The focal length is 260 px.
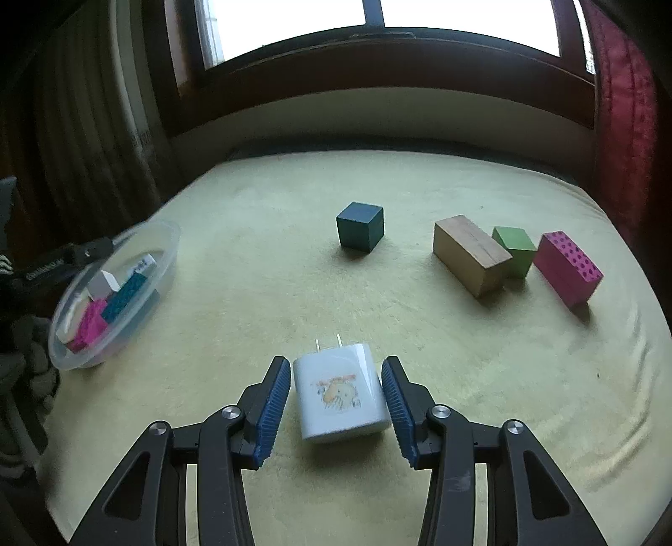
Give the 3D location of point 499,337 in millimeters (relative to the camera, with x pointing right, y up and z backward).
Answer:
(105, -26, -145)

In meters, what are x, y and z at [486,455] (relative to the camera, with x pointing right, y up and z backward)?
(0.049, -0.051, -0.063)

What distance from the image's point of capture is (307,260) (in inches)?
8.80

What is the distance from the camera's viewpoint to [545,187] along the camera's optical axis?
0.28 metres

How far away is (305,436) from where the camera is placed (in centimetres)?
10.2

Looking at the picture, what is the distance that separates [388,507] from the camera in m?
0.09

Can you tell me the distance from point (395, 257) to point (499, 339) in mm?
106

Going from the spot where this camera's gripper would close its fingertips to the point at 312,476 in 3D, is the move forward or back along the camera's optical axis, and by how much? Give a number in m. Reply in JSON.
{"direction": "back", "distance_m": 0.020}

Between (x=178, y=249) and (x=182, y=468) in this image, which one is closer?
(x=182, y=468)

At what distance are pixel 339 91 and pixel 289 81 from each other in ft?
0.38

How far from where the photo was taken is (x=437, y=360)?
144mm

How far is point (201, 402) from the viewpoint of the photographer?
144 millimetres

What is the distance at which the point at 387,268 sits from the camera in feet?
0.66

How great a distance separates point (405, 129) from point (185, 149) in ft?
2.09

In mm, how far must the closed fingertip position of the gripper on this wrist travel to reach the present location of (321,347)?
36

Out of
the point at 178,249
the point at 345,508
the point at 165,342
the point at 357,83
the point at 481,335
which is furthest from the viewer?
the point at 357,83

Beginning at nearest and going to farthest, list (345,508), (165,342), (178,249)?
(345,508) → (165,342) → (178,249)

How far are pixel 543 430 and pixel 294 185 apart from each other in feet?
1.26

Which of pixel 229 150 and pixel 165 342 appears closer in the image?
pixel 165 342

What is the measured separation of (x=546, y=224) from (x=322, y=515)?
33.0 cm

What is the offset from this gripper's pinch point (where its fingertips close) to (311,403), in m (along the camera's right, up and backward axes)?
(-0.013, -0.011, 0.020)

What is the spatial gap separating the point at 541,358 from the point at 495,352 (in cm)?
3.6

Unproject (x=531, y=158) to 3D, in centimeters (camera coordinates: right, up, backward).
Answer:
(40.3, 28.7, -37.0)

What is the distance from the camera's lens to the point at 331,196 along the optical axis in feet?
0.99

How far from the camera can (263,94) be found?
45.1cm

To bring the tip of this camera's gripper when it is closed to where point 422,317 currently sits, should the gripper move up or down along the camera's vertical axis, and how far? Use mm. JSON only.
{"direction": "up", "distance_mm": 23}

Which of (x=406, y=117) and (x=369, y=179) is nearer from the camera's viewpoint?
(x=369, y=179)
